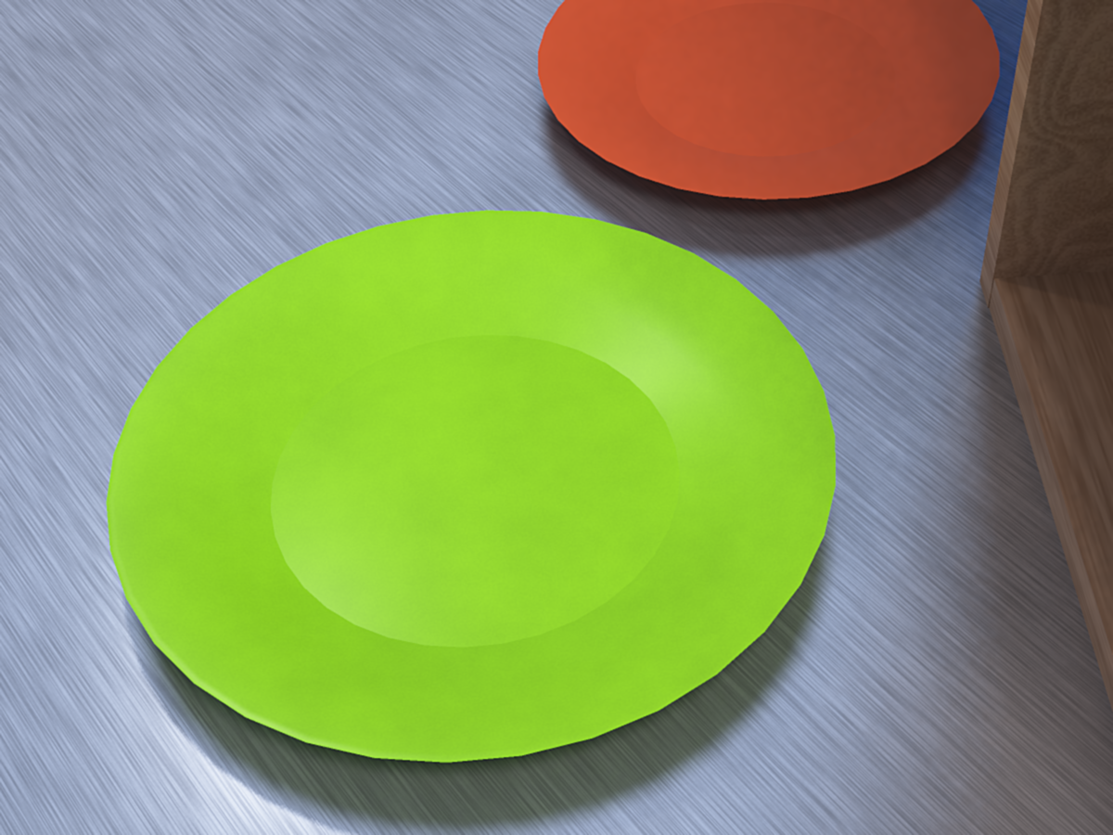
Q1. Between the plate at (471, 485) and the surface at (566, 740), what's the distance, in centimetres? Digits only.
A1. 12.5

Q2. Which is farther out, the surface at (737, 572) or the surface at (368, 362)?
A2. surface at (368, 362)

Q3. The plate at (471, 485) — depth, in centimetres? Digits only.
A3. 60.3

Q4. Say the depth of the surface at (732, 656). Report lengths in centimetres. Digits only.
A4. 52.6

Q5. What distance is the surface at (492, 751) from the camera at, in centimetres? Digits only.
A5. 50.7

